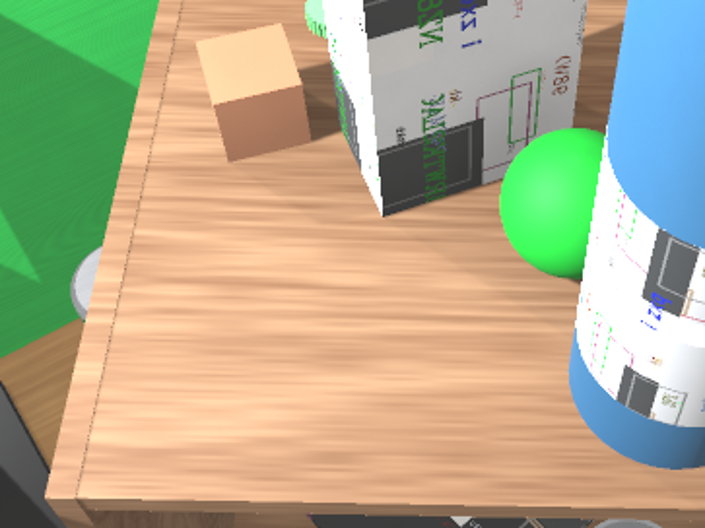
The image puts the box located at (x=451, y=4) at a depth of 45.6 cm.
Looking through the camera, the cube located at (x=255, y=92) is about 54.5 cm away.
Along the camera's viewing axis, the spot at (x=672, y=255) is 35.3 cm out.
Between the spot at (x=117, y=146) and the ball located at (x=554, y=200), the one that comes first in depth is the ball located at (x=554, y=200).
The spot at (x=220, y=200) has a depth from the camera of 56.4 cm.
